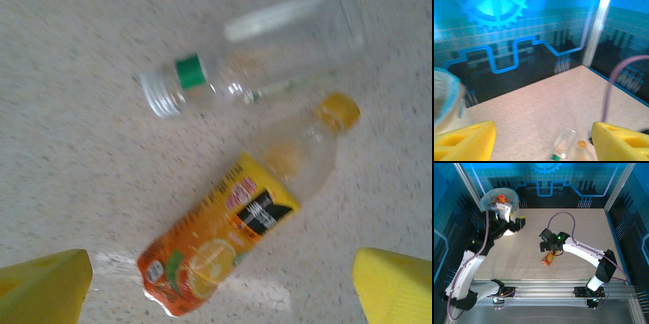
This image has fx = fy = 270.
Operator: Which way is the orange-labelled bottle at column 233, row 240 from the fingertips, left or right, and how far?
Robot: 1.0 cm right
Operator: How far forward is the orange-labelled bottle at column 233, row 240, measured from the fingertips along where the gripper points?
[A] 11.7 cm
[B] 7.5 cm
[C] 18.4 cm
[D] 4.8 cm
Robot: [B] 7.5 cm
